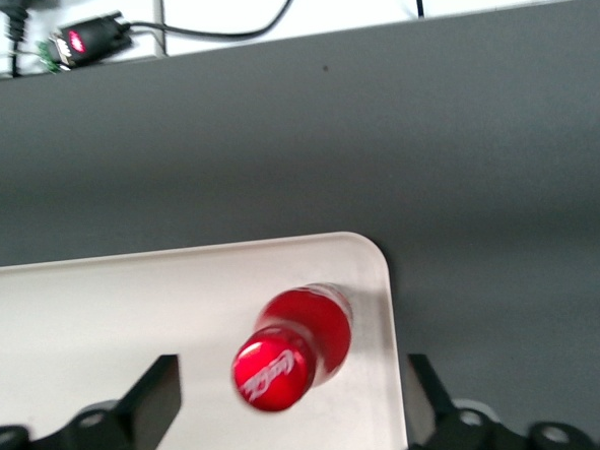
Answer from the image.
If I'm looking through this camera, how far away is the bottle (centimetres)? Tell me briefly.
Depth: 14.2 centimeters.
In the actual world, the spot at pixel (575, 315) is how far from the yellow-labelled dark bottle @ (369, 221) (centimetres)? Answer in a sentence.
I can't tell, because I don't see any yellow-labelled dark bottle.
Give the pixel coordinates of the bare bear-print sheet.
I can't spot any bare bear-print sheet.
